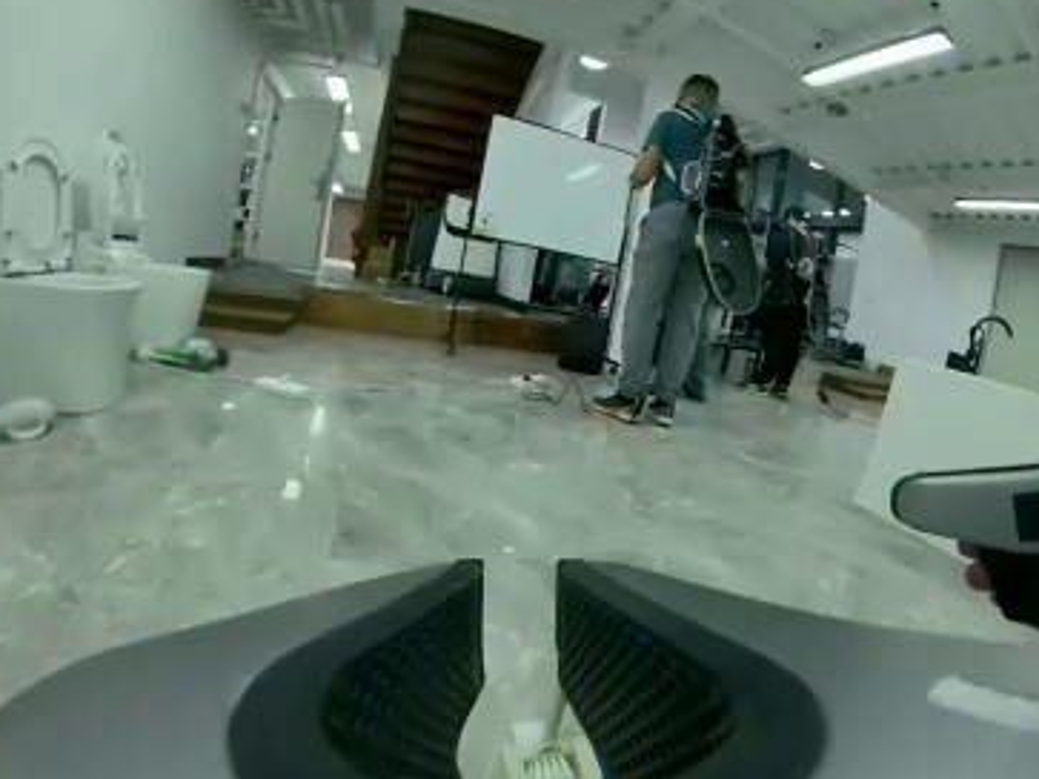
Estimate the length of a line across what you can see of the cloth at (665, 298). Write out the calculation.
Real size ≈ 85.7 cm
Opposite edges: (654, 385), (679, 201)
Size in pixels = sqrt((679 - 654)^2 + (385 - 201)^2) = 186 px
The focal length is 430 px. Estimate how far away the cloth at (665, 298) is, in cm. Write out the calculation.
Depth = focal length * real size / size in pixels = 430 * 85.7 / 186 = 198.1 cm
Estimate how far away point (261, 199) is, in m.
4.21
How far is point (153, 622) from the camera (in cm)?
45.7
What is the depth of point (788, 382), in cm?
323.1
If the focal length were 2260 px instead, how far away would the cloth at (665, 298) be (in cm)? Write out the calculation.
Depth = focal length * real size / size in pixels = 2260 * 85.7 / 186 = 1041.3 cm
